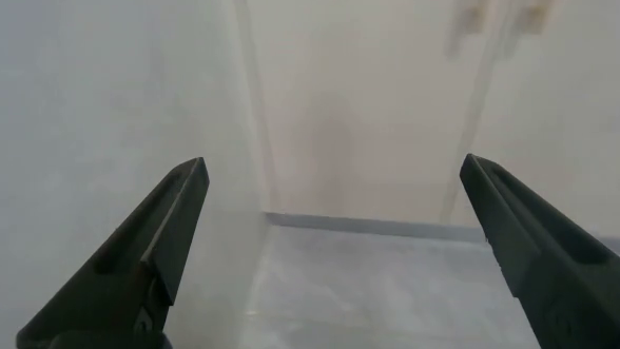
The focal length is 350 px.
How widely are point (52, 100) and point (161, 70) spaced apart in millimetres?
156

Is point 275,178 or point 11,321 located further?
point 275,178

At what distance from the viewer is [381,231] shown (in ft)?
2.990

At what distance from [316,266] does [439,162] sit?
38.2 cm

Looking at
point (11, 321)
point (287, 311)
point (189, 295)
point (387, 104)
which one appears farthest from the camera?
point (287, 311)

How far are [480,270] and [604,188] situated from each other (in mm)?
309

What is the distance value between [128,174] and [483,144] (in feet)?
1.993

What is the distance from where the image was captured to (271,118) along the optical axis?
0.677 meters

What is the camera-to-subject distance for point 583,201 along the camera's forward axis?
0.718 metres

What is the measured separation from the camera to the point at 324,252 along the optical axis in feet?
2.890

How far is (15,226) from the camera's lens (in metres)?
0.258

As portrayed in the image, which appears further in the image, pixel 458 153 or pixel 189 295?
pixel 458 153

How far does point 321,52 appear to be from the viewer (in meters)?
0.585

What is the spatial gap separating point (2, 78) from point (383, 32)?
482 mm

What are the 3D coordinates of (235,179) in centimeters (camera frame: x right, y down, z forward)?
(-14.3, 0.9, 65.9)

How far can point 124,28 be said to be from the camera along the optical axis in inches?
14.07

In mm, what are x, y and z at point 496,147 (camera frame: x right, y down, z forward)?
(358, -53, 662)

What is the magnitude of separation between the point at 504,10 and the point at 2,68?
59.8 centimetres

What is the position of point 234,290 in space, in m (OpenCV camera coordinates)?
(-0.152, 0.231, 0.685)

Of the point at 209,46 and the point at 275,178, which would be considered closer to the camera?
the point at 209,46

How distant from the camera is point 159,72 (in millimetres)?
417

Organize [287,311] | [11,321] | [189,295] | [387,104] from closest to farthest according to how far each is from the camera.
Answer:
[11,321], [189,295], [387,104], [287,311]

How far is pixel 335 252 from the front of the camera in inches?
34.68
